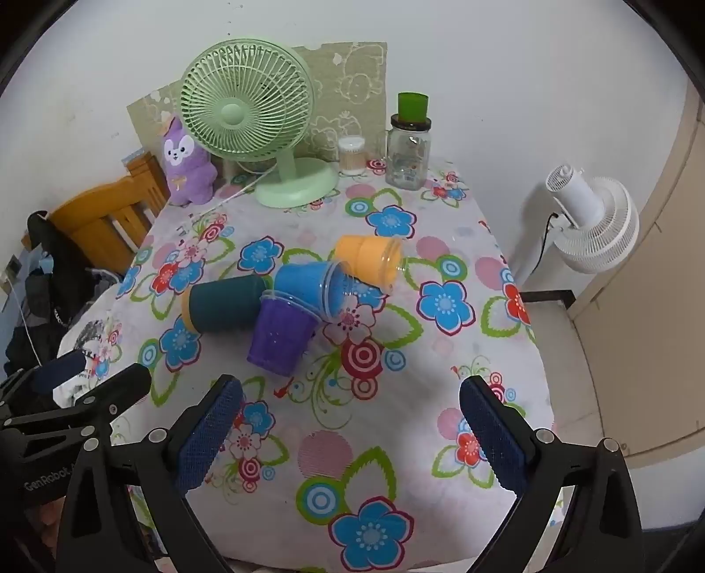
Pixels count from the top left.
To bring the green desk fan to the middle of the view, should the image content be dragged left or right?
Answer:
right
Trimming one side off the image so that the green desk fan stays in, which side goes, the left or right?
Answer:
right
For a loop over y counting down from height-1 in top-left-origin pixel coordinates, which is reached first, the green desk fan or the blue cup near (321, 285)?
Answer:
the blue cup
